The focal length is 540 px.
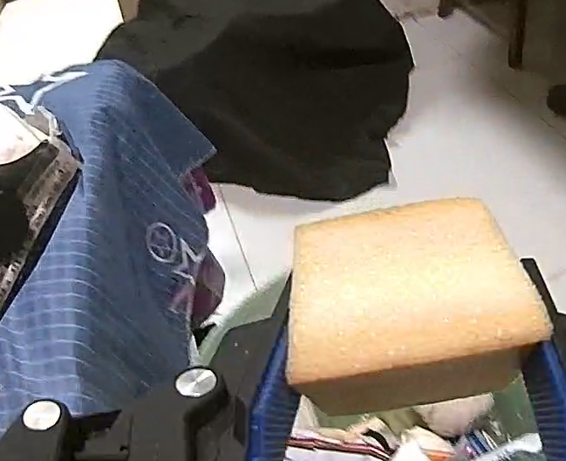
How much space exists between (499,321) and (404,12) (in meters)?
1.788

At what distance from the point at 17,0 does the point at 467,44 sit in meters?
2.713

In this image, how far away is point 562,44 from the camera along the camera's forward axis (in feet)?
4.671

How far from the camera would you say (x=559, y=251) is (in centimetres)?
91.6

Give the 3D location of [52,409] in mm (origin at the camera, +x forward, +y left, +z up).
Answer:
(78, 39, -29)

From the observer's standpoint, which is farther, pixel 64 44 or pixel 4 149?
pixel 64 44

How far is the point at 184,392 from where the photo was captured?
0.081 meters

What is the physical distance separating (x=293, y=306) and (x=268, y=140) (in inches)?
42.22

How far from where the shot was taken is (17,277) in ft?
0.497

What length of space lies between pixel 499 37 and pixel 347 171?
0.800 meters

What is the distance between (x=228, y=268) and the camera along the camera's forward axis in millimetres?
1054

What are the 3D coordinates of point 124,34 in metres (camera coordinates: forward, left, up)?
(1.372, 0.462, 0.514)

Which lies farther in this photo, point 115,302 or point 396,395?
point 115,302

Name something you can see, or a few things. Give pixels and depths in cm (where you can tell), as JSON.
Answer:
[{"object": "tan sponge block", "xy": [411, 299], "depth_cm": 9.3}, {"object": "blue star-patterned cloth", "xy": [61, 239]}, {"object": "tissue packet", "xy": [10, 176], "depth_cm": 14.7}]

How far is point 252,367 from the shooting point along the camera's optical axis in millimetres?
89

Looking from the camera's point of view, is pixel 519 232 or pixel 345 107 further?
pixel 345 107

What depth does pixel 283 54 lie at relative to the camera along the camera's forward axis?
1.197 m

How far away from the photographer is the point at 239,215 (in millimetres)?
1152
